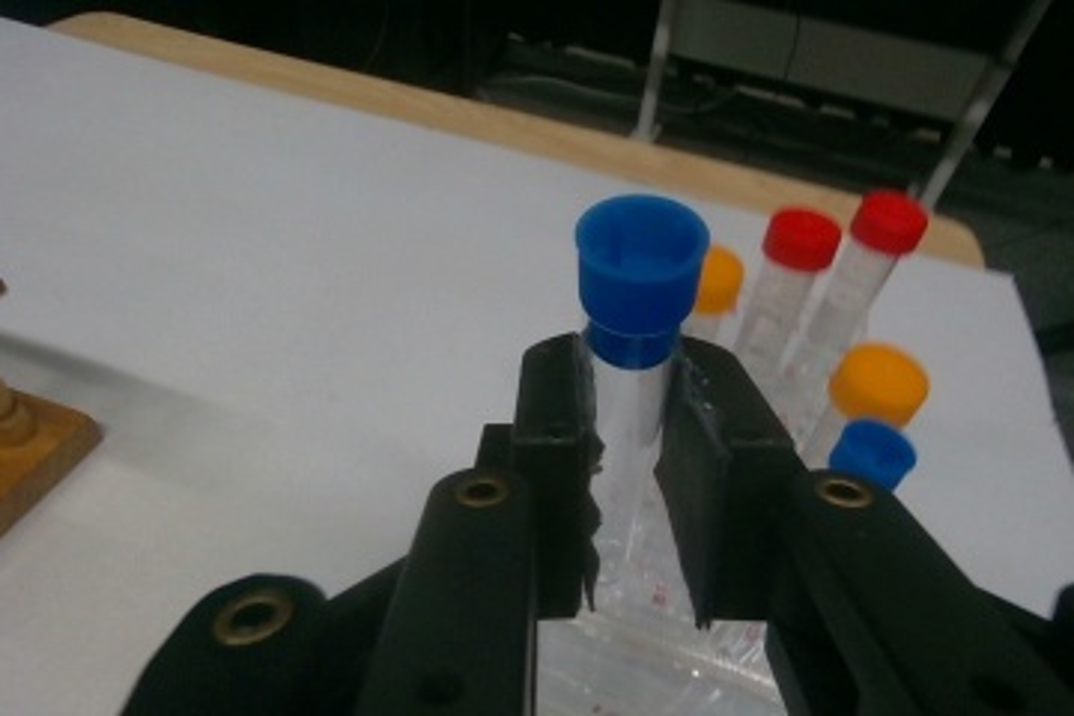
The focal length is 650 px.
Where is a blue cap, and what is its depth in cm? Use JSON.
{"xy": [639, 281], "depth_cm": 6.7}
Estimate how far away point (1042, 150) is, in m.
1.90
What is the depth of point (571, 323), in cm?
33.8
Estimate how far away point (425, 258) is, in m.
0.36
